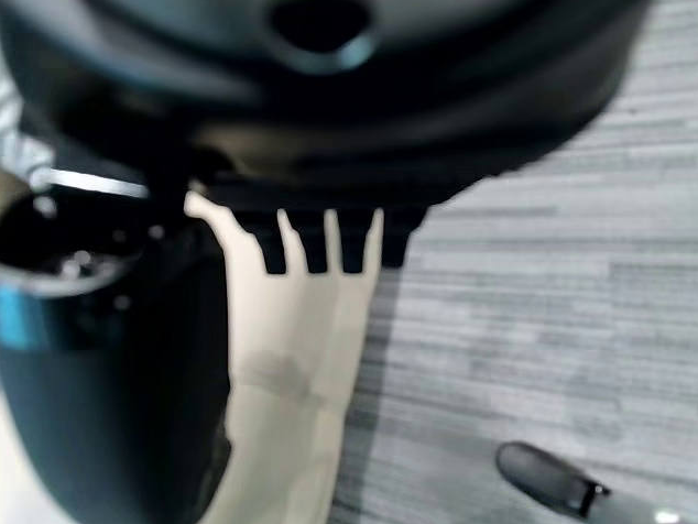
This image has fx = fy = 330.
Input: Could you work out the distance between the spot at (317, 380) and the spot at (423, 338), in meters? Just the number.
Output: 0.328
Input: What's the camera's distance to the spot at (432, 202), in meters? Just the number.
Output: 0.089
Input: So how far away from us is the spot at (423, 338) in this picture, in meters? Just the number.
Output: 0.659
